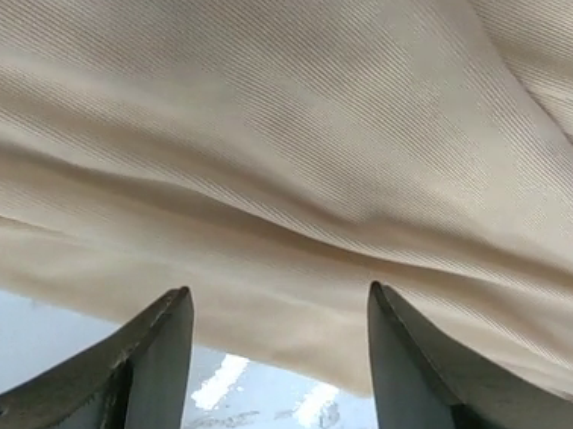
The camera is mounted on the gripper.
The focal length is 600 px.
Question: Looking at this photo, is pixel 522,352 farther from the camera than pixel 413,79? (yes/no)
Answer: Yes.

Question: Which of these two is further from the camera: pixel 21,206, pixel 555,275?
Answer: Pixel 555,275.

Question: Estimate, in the real 3D scene, the distance from pixel 413,79 to pixel 21,206. A rough figure will do.
Answer: Roughly 126 millimeters.

Question: Need the farther of pixel 537,56 and pixel 309,314 from the camera.
Answer: Pixel 309,314.

Question: Work out how far pixel 555,275 is from pixel 309,314. A rough figure will do.
Answer: Roughly 107 millimeters.

Question: Camera-to-pixel 49,62 range? A rough figure will do.
Answer: Roughly 156 millimeters.

